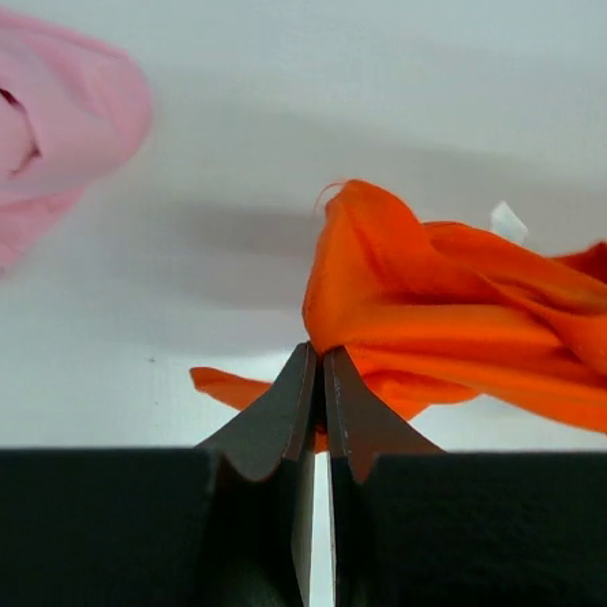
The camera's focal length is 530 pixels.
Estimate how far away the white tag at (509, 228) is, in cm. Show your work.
Physical size ≈ 4.1 cm
Edges: (491, 210), (523, 242)
Size in pixels = √((523 − 491)² + (242 − 210)²) = 45 px
Distance = focal length × physical size ÷ size in pixels = 530 × 4.1 ÷ 45 = 48.3 cm
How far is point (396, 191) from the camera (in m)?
0.441
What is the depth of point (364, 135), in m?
0.433
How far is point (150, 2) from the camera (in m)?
0.398
